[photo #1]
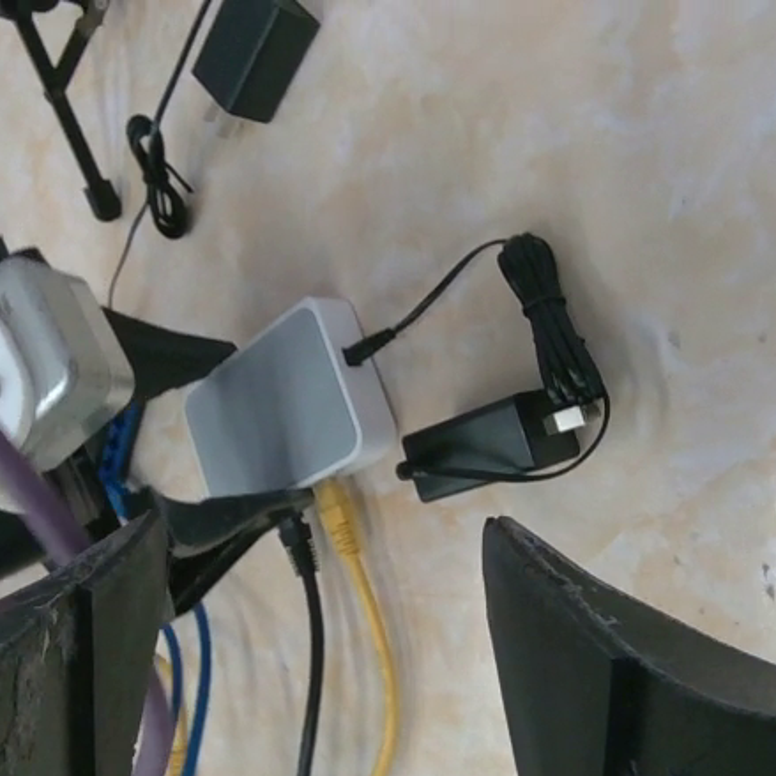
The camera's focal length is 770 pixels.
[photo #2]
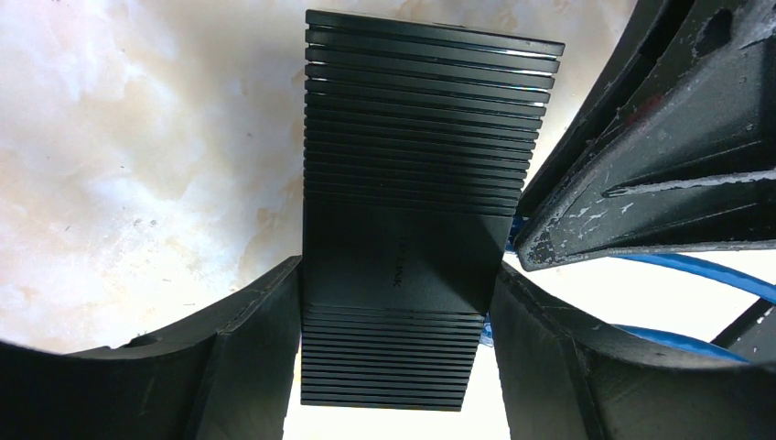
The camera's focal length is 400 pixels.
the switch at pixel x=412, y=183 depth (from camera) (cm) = 11.9
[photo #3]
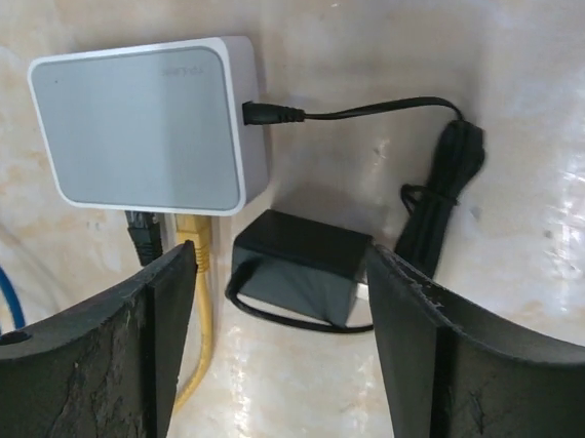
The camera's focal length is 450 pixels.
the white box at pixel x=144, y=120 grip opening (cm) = 6.9
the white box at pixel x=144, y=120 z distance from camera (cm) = 18.1
